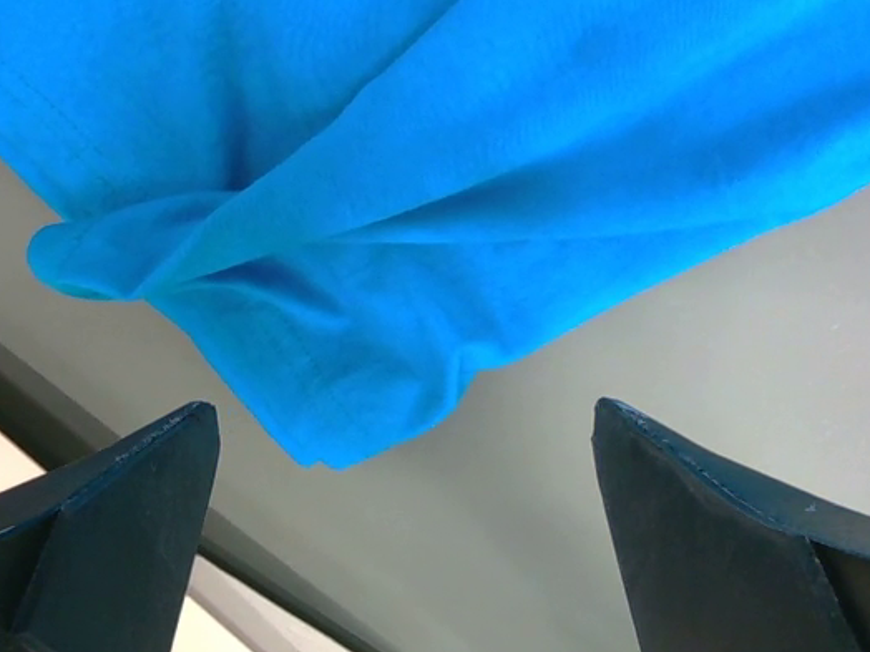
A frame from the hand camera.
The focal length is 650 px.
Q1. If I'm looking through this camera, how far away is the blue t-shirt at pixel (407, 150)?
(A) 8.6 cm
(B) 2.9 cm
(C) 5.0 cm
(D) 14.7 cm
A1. D

